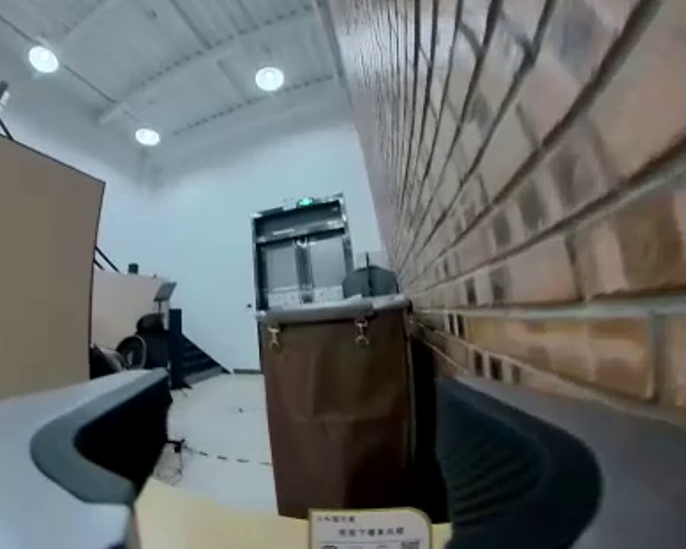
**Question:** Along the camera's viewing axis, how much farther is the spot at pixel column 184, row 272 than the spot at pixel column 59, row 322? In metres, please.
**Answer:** 4.21 m.

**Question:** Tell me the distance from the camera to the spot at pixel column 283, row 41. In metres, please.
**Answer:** 3.73 m.

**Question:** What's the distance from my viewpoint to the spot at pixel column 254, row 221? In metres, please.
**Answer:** 4.96 m.

